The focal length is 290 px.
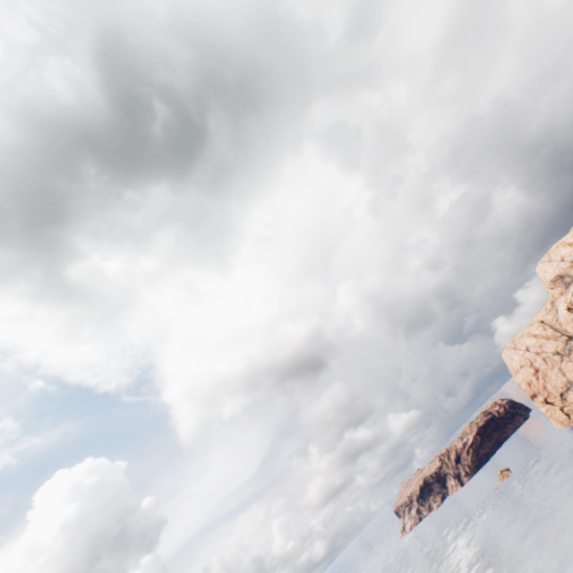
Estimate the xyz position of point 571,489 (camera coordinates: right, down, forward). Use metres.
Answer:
(65.88, 46.85, 66.19)

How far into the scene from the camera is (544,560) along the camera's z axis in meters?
55.2

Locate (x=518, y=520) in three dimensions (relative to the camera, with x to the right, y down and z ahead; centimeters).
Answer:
(6026, 6073, 7431)

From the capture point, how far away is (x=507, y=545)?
69.6 m

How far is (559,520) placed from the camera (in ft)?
200

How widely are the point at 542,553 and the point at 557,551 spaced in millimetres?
4346

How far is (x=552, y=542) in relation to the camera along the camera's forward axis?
57375 millimetres

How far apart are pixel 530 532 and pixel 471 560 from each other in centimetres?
2260

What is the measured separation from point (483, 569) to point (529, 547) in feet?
50.2

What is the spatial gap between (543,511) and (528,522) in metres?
4.87

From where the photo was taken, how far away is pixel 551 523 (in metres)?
62.3

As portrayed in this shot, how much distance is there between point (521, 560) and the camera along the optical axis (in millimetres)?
60688

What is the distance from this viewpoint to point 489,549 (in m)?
75.1

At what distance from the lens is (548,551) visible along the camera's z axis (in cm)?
5638

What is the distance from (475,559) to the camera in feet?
252

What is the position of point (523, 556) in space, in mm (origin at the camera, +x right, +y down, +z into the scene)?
(50730, 57827, 61375)
